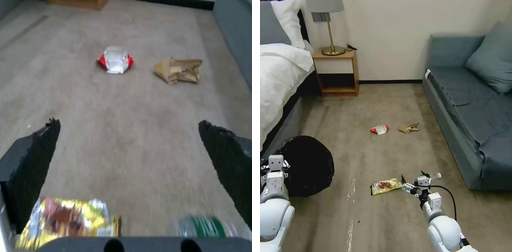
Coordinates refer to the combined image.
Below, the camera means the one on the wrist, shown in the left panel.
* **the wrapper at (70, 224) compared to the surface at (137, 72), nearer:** The wrapper at (70, 224).
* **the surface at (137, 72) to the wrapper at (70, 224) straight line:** 52.3cm.
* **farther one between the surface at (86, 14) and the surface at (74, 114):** The surface at (86, 14).
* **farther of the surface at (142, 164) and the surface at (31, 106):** The surface at (31, 106).
